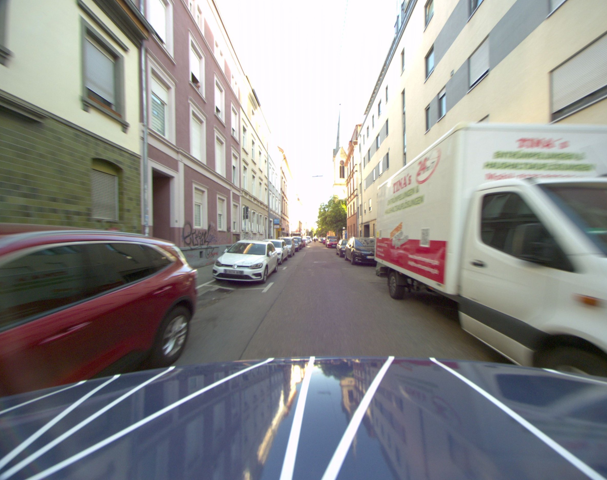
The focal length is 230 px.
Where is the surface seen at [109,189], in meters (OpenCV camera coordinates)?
(-5.54, -1.45, 6.95)

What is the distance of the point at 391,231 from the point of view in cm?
580

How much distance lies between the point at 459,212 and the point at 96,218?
27.6 feet

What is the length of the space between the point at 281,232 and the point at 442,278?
35.8m

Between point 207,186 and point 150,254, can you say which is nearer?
point 150,254

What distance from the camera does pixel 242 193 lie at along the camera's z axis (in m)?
18.6

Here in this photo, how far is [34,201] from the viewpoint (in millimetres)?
4971

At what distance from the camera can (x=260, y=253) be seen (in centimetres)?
1003

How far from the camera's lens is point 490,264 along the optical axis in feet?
8.39

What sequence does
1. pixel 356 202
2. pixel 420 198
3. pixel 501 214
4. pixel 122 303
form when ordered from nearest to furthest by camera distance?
pixel 122 303
pixel 501 214
pixel 420 198
pixel 356 202

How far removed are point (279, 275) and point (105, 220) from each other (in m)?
6.30

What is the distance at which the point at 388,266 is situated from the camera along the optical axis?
5857mm

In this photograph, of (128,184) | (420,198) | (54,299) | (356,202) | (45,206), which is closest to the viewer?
(54,299)

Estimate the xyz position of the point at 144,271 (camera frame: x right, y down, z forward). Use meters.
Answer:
(-1.76, 0.36, 2.68)

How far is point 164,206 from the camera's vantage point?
9.64m

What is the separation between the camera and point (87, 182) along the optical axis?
608 cm

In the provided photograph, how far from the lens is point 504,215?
283cm

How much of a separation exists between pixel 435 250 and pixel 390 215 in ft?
8.32

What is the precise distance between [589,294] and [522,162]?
217 cm

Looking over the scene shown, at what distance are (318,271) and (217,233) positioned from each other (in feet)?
21.2

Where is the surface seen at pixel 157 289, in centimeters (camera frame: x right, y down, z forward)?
(-171, 59, 283)

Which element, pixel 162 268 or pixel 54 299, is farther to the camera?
pixel 162 268
